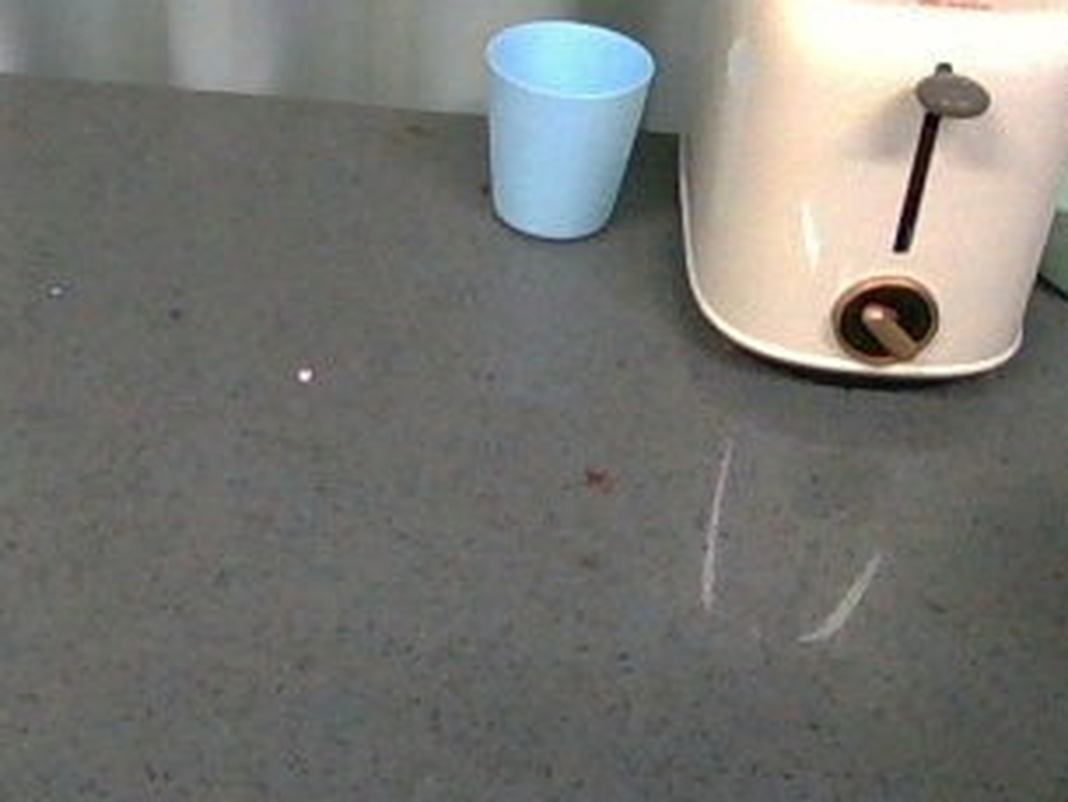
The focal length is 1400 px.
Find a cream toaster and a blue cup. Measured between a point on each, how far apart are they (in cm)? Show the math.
Cream toaster: at (887, 113), depth ≈ 49.4 cm
Blue cup: at (569, 145), depth ≈ 62.5 cm
Difference across the image ≈ 9.7 cm
Depth difference = 62.5 - 49.4 = 13.1 cm
Total distance = sqrt(difference across the image^2 + depth difference^2) = sqrt(9.7^2 + 13.1^2) = 16.3 cm
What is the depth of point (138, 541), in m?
0.480
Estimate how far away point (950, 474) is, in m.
0.527
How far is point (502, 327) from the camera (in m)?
0.596
